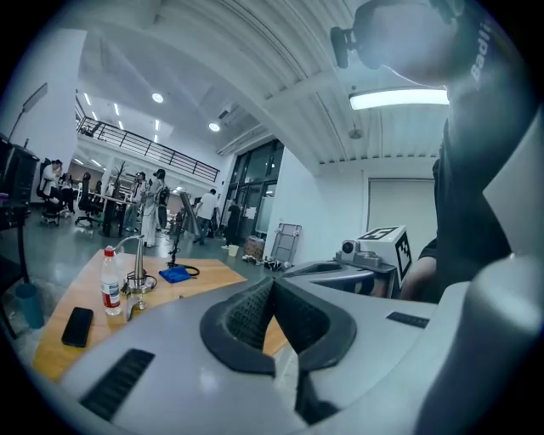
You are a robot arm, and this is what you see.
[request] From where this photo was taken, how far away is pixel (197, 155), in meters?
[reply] 4.966 m
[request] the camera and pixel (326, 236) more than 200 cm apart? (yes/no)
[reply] yes
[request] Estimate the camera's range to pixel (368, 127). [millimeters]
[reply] 1419 mm
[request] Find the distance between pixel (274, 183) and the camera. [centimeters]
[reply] 410.3 cm
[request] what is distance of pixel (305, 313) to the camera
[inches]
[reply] 2.6 in
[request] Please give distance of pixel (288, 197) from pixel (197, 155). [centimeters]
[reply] 469.8 cm
